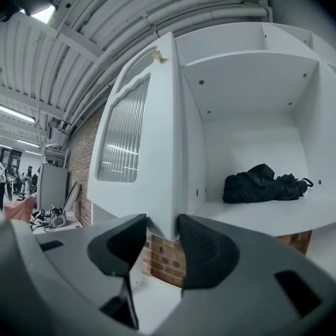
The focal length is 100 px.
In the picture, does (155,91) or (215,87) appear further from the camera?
(215,87)

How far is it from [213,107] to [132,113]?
26.6 centimetres

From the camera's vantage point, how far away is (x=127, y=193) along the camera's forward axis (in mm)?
130

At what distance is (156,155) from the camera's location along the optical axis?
0.381ft

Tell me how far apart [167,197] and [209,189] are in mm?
267

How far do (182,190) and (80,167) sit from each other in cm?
171.2

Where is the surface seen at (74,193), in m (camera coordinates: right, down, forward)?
(-1.135, 0.327, 0.906)

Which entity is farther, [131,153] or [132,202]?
[131,153]

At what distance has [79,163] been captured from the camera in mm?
1252

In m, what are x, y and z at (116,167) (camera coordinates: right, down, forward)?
(-0.100, -0.002, 0.178)

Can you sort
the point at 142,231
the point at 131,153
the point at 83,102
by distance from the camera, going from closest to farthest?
the point at 142,231 < the point at 131,153 < the point at 83,102

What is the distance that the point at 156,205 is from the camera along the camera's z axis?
0.357 feet

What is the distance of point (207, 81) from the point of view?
0.199 metres

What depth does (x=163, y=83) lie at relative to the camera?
0.417ft

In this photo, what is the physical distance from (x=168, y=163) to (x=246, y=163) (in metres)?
0.309

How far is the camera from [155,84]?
0.134 meters

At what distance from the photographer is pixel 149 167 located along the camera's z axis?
0.388 ft

